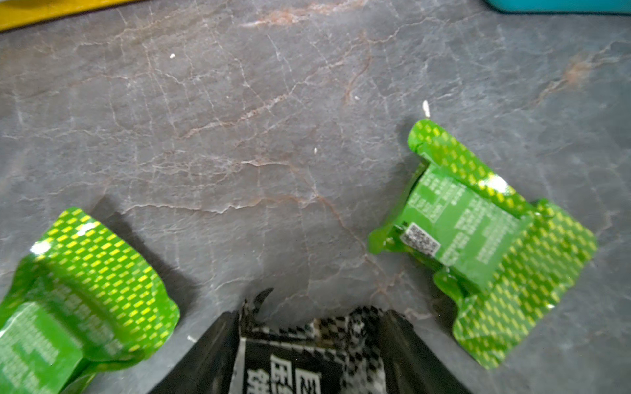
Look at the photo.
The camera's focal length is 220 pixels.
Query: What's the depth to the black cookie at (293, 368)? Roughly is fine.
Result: Roughly 8 centimeters.
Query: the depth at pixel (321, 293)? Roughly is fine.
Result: Roughly 10 centimeters.
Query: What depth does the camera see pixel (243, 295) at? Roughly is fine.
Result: Roughly 10 centimeters.
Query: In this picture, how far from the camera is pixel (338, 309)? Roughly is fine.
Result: Roughly 10 centimeters.
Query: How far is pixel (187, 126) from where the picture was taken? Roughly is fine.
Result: Roughly 12 centimeters.
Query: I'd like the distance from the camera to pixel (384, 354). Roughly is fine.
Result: Roughly 9 centimeters.
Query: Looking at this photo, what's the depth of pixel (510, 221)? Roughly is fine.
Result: Roughly 9 centimeters.
